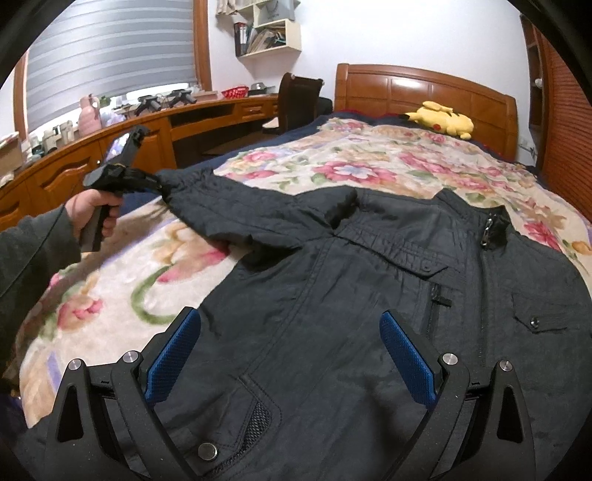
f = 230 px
Q1. Please report the distance between the lens and point 447,83. Measure in meters.
A1. 1.01

Q2. Point 98,260 — depth (meters)?
A2. 0.28

Q3. Guess how far point 335,104 is from the lens. Measure in meters.
A3. 1.51

Q4. How much distance lies between point 186,342 and point 447,83, point to point (meters)?
A4. 1.92

Q5. Let me know the depth of point 258,440. Measure in meters.
A5. 0.10

